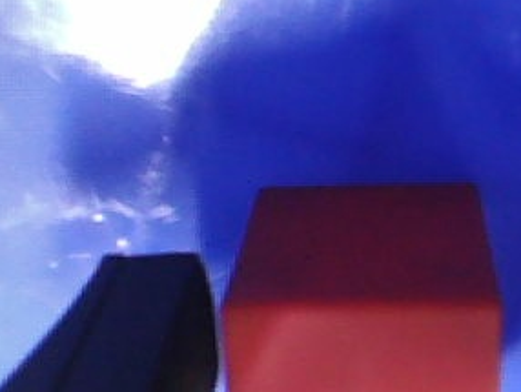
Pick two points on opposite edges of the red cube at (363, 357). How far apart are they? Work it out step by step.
True size ≈ 3.6 cm
Opposite edges: (225, 359), (500, 356)
Apparent size = sqrt((500 - 225)^2 + (359 - 356)^2) = 275 px
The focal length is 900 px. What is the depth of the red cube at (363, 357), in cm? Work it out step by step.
Depth = focal length * true size / apparent size = 900 * 3.6 / 275 = 11.8 cm
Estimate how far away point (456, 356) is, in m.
0.118
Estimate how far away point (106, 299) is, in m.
0.101
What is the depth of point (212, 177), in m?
0.148
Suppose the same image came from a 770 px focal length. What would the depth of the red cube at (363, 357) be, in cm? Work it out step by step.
Depth = focal length * true size / apparent size = 770 * 3.6 / 275 = 10.1 cm
